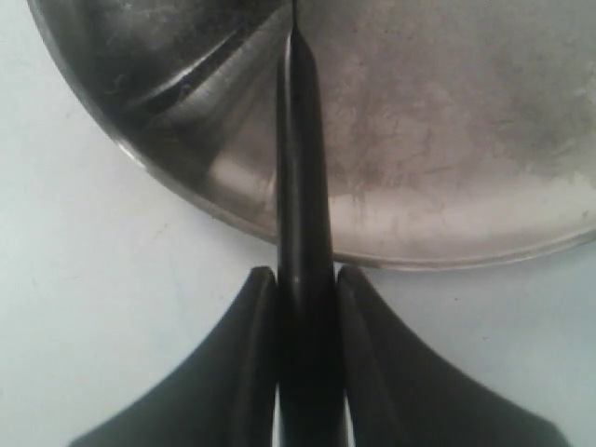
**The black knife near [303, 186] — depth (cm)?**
12.3cm or so.

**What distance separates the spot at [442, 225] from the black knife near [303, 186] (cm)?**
Straight line: 5.3cm.

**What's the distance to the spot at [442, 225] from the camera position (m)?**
It's 0.148m away.

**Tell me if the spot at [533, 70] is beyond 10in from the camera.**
No

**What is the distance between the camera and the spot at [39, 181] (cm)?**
Close to 16.7cm.

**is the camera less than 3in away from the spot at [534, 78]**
No

